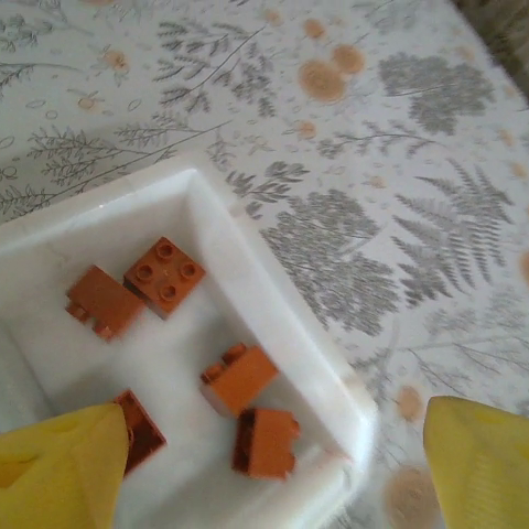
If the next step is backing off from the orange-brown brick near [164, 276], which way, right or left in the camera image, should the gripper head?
right
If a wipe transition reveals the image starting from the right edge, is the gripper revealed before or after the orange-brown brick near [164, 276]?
before
